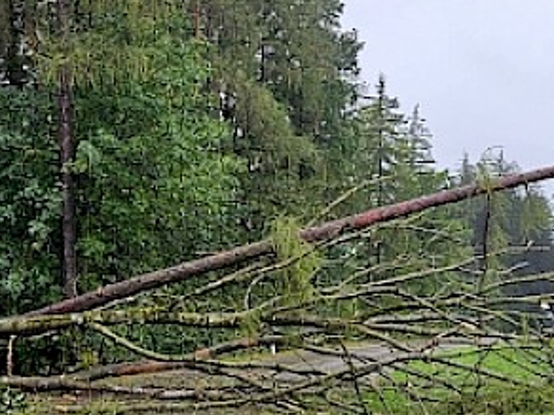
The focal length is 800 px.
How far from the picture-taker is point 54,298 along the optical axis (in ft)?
40.2

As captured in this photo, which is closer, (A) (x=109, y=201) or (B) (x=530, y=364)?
(B) (x=530, y=364)

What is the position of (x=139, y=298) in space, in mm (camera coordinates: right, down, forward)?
(-1608, 1070, 9345)

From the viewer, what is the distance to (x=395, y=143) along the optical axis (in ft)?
93.8

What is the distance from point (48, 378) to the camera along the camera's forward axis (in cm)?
832

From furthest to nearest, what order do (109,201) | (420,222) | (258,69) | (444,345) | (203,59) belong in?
(258,69) → (203,59) → (109,201) → (420,222) → (444,345)

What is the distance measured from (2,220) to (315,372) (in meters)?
7.04

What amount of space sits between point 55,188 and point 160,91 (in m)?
2.22

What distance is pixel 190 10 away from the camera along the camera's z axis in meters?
17.6

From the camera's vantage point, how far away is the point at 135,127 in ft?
41.8

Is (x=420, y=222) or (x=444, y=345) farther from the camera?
(x=420, y=222)

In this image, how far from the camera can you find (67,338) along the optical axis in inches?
442

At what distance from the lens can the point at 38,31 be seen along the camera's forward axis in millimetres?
12459

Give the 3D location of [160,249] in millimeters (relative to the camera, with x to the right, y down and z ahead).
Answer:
(-1965, 713, 13531)

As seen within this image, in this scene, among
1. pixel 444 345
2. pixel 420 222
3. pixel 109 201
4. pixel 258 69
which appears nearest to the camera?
pixel 444 345

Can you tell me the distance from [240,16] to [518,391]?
13.2 m

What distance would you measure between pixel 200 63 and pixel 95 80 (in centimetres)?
289

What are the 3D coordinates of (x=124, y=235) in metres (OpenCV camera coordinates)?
(-2.40, 0.46, 12.62)

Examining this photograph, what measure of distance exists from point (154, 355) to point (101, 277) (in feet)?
17.5

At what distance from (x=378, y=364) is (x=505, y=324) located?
4.88 feet

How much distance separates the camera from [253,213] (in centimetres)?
1879

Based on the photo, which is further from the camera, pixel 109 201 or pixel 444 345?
pixel 109 201

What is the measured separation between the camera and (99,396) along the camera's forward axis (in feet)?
26.9
